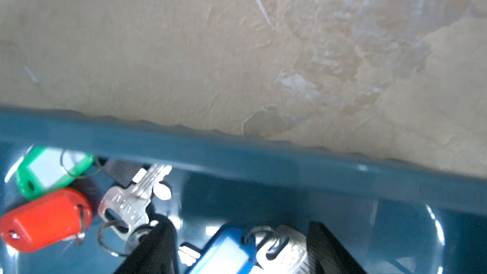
How do I get my jaws over to the blue-tagged key at pixel (219, 267)? Need all three directions. No need to be exact.
Left 1 cm, down 2 cm, back 0 cm
